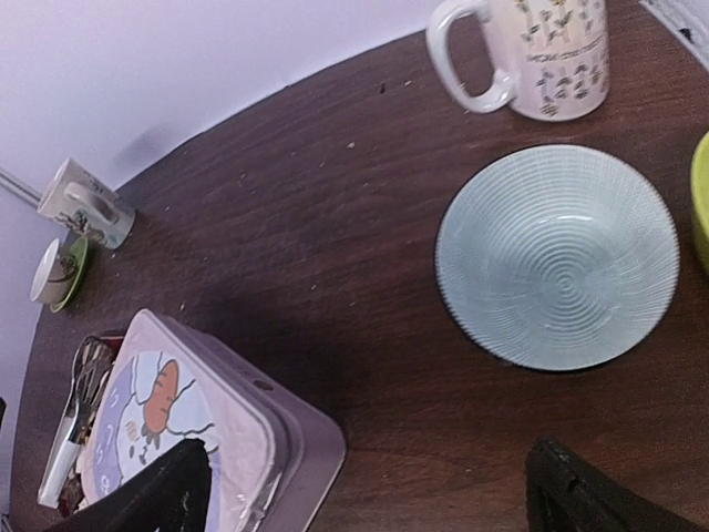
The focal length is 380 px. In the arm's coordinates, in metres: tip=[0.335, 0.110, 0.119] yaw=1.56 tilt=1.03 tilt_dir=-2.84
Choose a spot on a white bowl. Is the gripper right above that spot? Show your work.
White bowl: pixel (557, 249)
Where the gripper would land: (461, 461)
Error right in the image ≈ 0.071 m
Error up in the image ≈ 0.098 m
Image right, in the arm's axes = (cos(yaw), sin(yaw)) = (cos(1.56), sin(1.56)) = (0.011, 1.000)
Image up, in the arm's axes = (-sin(yaw), cos(yaw)) = (-1.000, 0.011)
Move = error right · image right + error up · image up = 0.071 · (0.011, 1.000) + 0.098 · (-1.000, 0.011) = (-0.097, 0.072) m
Target = tip + move = (0.335, 0.110) + (-0.097, 0.072) = (0.238, 0.182) m
Length of the move = √((-0.097)² + 0.072²) = 0.121 m
Lined up (within 0.02 m)? 0.121 ≥ 0.02, so no
